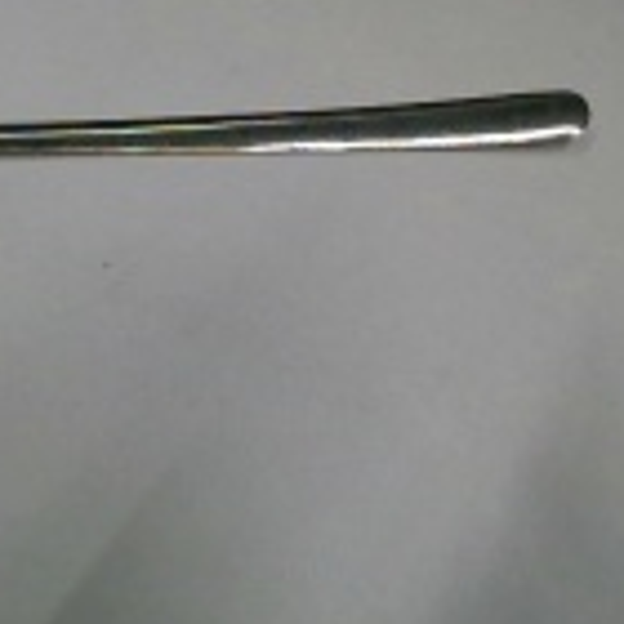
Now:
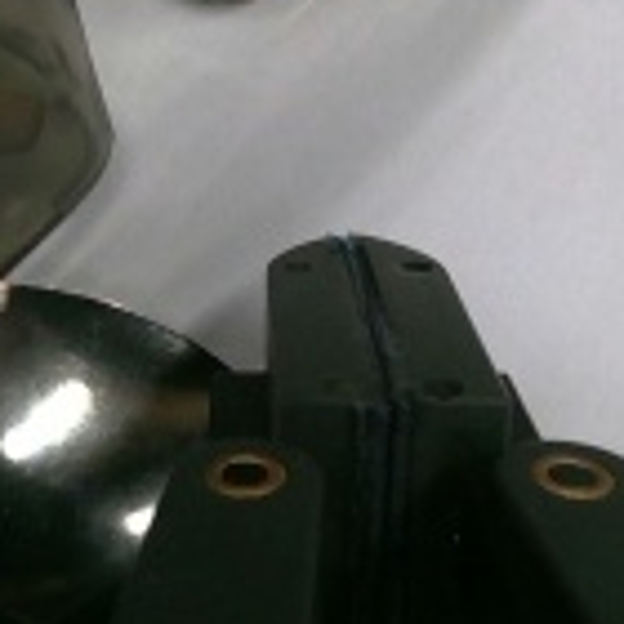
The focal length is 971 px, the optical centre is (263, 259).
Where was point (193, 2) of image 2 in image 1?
out of view
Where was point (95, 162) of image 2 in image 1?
out of view
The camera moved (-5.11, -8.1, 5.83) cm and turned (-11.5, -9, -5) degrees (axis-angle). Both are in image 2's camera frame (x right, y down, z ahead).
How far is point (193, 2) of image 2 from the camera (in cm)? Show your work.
In image 1: out of view, so can't triangulate
Depth: about 14.0 cm
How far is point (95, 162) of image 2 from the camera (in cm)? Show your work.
In image 1: out of view, so can't triangulate
Depth: about 12.4 cm
